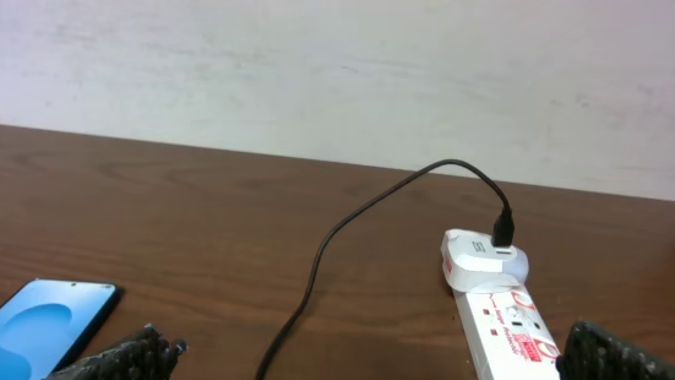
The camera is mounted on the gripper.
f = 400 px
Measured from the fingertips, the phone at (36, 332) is 30.9 cm away.
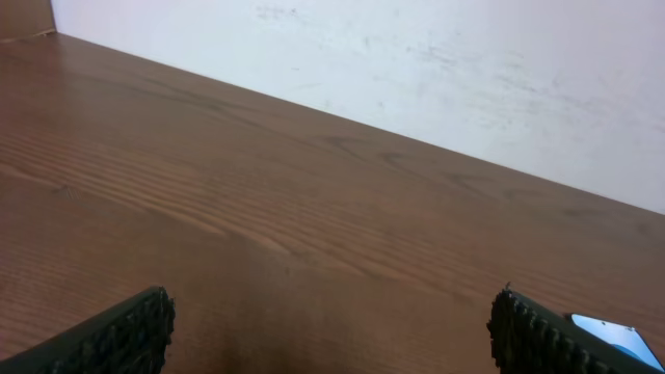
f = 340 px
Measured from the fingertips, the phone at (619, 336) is 37.6 cm away.
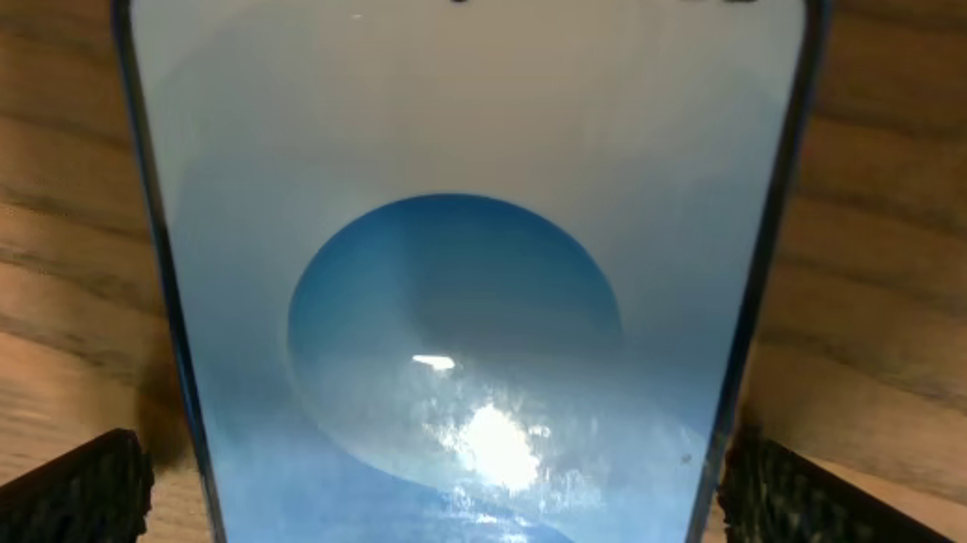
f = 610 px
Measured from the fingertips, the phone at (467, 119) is 5.5 cm away.
